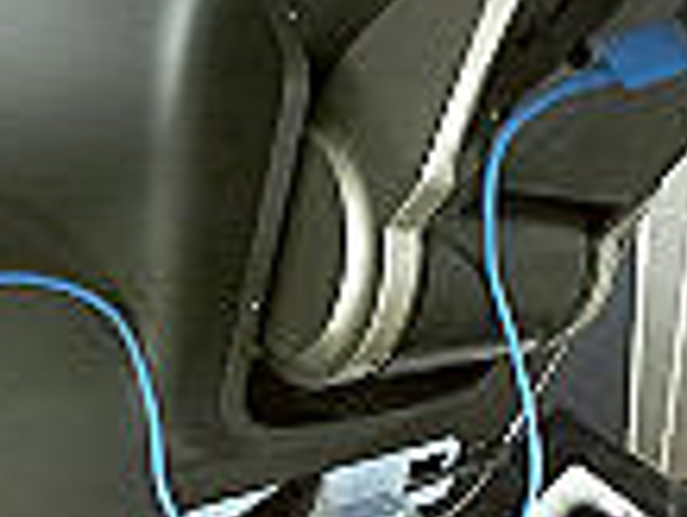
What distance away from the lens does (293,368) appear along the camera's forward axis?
248 millimetres

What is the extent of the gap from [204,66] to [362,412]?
0.201 m

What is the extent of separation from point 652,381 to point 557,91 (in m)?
1.438

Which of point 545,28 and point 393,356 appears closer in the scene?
point 545,28

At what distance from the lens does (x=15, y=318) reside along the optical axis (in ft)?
0.750

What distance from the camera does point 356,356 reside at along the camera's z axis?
0.223 meters

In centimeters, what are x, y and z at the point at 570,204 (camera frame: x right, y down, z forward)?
(11.4, -2.7, 27.6)

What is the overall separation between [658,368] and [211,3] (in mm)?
1396

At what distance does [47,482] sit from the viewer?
0.822 ft

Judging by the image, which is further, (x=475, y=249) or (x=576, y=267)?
(x=576, y=267)

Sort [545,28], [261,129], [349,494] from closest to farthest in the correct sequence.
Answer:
[545,28]
[261,129]
[349,494]

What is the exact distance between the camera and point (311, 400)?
1.053 ft

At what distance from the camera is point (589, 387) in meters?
1.306

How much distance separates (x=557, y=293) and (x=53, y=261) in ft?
0.747

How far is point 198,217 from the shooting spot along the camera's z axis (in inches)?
9.99

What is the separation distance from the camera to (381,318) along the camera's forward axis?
21.3 centimetres

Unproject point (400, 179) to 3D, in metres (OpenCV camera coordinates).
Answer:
(0.020, -0.028, 0.202)

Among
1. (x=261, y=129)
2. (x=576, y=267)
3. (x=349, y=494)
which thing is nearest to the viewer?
(x=261, y=129)

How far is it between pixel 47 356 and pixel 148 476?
8.2 cm

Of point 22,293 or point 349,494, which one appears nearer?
point 22,293

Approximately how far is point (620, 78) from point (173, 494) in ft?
0.902

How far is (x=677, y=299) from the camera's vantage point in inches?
45.43

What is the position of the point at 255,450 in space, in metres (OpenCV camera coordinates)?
(-0.048, 0.106, 0.311)
